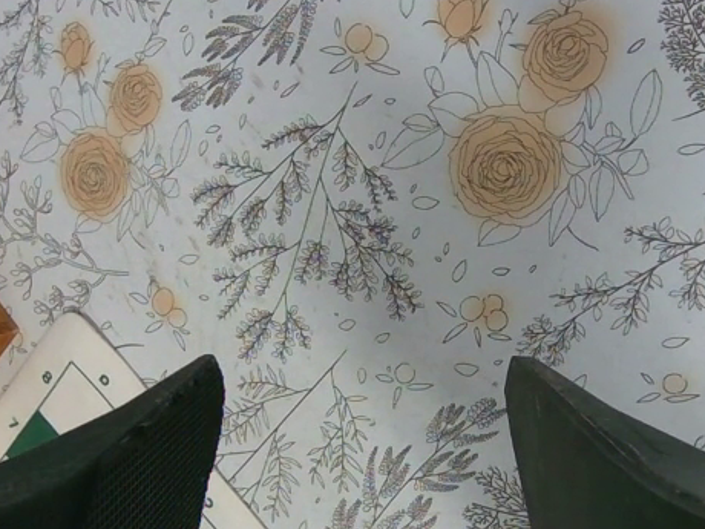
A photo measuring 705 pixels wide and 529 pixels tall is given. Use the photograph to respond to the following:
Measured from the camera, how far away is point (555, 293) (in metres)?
0.227

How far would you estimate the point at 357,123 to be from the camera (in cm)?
24.9

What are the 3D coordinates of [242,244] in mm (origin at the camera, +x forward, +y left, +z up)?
(273, 45, 8)

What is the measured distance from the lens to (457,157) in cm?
23.6

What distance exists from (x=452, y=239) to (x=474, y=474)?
0.088m

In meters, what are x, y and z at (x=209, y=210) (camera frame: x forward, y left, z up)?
(0.278, 0.059, 0.022)

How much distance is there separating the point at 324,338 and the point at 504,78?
118 millimetres

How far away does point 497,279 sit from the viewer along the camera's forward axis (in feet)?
0.769

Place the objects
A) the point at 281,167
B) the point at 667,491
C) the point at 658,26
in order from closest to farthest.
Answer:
the point at 667,491, the point at 658,26, the point at 281,167

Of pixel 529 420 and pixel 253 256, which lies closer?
pixel 529 420

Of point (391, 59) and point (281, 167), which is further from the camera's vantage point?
point (281, 167)

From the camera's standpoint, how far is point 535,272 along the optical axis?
0.229 metres

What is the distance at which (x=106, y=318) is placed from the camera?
305 mm

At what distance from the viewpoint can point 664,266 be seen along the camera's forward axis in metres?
0.213

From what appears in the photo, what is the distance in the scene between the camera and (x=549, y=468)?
0.113m

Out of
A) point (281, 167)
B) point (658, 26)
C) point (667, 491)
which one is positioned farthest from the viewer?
point (281, 167)

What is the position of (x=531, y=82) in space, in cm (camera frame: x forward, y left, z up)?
(22.4, -6.0, 6.1)

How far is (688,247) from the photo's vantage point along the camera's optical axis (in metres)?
0.209

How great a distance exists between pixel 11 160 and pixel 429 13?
8.25 inches

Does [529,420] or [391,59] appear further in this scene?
[391,59]

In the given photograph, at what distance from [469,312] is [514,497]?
0.232 ft

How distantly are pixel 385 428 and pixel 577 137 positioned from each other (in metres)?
0.128

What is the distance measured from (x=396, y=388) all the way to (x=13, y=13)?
0.796 feet
